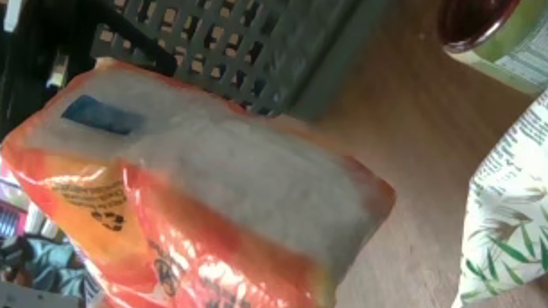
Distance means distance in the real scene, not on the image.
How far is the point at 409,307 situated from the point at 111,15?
0.27 meters

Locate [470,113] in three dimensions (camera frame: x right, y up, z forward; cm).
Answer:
(13.2, 2.8, 40.2)

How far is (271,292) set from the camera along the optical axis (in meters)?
0.07

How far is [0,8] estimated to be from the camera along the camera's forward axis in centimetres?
31.9

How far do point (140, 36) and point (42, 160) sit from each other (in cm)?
31.1

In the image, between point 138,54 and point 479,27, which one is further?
point 138,54

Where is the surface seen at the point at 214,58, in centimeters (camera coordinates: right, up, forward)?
(-6.0, 9.5, 57.1)

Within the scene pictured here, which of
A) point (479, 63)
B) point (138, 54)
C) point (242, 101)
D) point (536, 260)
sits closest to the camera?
point (536, 260)

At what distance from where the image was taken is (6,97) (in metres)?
0.30

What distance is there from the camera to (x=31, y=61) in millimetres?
312

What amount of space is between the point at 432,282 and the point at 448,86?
14.7cm

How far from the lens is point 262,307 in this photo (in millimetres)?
73

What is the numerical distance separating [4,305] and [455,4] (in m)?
0.43

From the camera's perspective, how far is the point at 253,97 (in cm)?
61.2

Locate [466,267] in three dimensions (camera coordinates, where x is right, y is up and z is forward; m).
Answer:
(0.089, -0.053, 0.280)

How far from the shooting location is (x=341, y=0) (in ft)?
1.85

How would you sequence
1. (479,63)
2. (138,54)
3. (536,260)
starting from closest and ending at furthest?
(536,260), (479,63), (138,54)

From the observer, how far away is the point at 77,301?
0.52 metres

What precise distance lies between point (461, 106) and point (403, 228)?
0.310 ft

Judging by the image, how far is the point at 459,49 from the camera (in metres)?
0.29

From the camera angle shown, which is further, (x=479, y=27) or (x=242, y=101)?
(x=242, y=101)

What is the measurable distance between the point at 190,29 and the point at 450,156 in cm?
27.1
